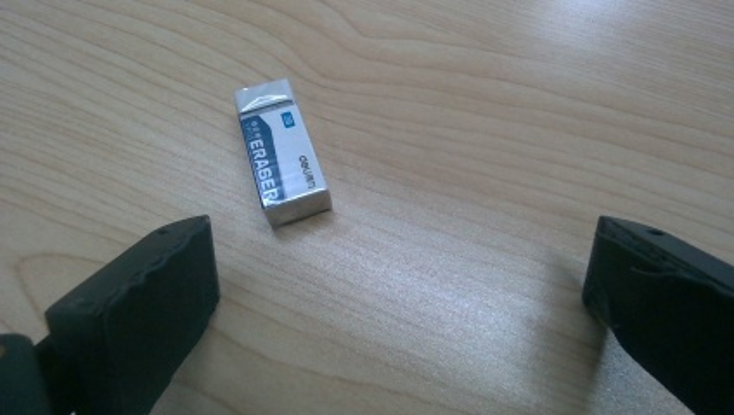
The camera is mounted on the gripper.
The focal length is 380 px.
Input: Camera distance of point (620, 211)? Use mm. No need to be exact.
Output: 108
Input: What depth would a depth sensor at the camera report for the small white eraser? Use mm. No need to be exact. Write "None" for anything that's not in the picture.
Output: 104
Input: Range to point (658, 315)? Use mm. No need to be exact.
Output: 66
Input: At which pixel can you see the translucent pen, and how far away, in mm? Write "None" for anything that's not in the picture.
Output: None
